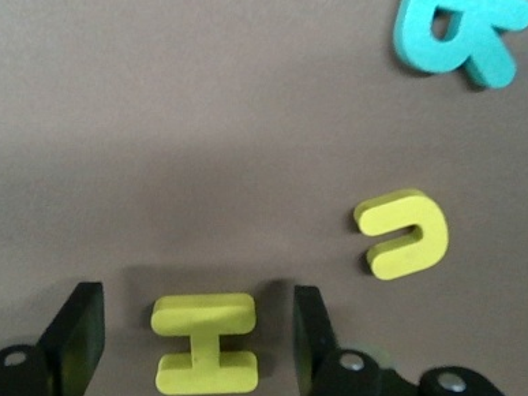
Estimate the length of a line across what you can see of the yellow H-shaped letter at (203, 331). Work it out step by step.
Real size ~ 3.0 cm
Endpoints: (202, 293), (206, 393)
Apparent size = sqrt((206 - 202)**2 + (393 - 293)**2) = 100 px
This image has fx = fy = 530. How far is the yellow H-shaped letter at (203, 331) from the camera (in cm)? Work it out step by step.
Depth = focal length * real size / apparent size = 530 * 3.0 / 100 = 15.9 cm
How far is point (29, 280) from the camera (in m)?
0.164
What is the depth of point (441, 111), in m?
0.154
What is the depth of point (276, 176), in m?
0.158
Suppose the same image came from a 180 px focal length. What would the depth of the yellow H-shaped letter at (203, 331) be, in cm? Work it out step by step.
Depth = focal length * real size / apparent size = 180 * 3.0 / 100 = 5.4 cm
